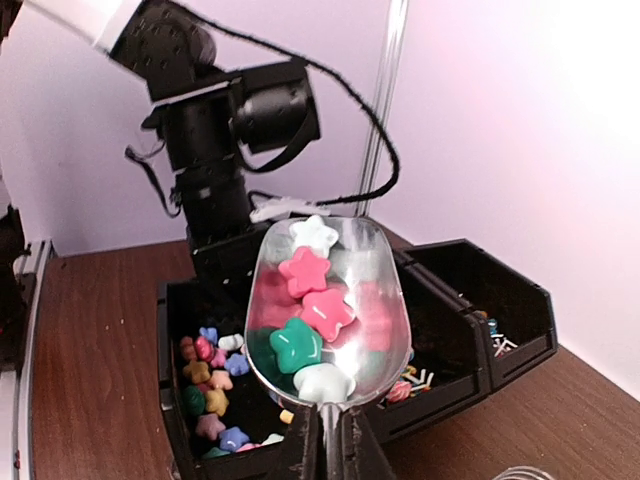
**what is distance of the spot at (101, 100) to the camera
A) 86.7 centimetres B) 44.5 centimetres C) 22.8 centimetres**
B

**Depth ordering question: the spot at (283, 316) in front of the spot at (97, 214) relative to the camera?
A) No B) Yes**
B

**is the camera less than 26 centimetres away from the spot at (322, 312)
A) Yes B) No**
A

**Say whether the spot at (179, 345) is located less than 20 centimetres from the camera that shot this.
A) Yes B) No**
B

